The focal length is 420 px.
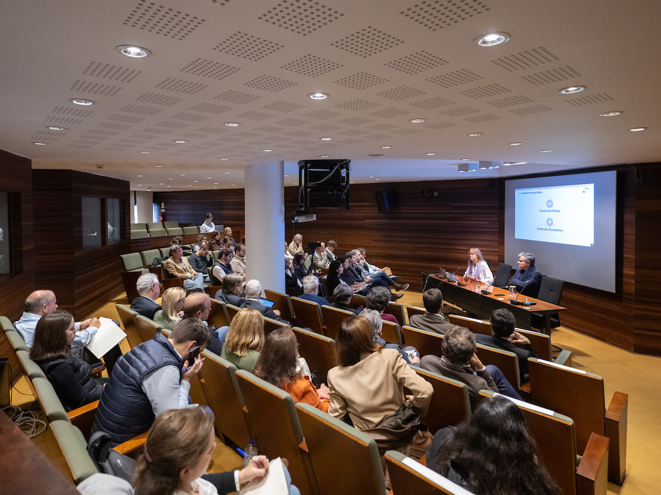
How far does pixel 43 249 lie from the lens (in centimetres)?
770

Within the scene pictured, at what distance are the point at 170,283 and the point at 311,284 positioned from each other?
3.77 meters

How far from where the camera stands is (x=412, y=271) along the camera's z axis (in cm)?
1178

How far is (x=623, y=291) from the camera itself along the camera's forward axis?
6874 mm

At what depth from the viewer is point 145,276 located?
15.4ft

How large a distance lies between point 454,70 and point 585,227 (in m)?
6.45

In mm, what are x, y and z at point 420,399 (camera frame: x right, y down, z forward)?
(513, 866, 2393)

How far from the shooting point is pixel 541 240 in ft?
28.4

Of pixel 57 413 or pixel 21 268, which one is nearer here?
pixel 57 413

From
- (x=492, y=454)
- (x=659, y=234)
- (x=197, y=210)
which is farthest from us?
(x=197, y=210)

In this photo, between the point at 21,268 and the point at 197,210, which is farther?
the point at 197,210

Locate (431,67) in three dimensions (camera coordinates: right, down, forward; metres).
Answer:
(0.55, -0.98, 2.29)

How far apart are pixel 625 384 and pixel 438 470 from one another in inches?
193

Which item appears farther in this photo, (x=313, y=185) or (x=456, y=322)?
(x=313, y=185)

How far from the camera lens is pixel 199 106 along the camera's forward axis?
3086 mm

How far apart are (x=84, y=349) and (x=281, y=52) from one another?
3.56 metres

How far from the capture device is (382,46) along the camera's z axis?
2.00 meters

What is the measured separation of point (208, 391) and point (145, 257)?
7.40 meters

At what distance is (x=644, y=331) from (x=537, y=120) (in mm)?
4858

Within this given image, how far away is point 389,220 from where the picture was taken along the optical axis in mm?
12206

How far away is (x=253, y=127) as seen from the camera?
153 inches

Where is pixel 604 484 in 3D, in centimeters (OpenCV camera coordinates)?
(171, 149, 267)

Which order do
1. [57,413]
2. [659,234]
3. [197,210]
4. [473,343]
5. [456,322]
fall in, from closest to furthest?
1. [57,413]
2. [473,343]
3. [456,322]
4. [659,234]
5. [197,210]
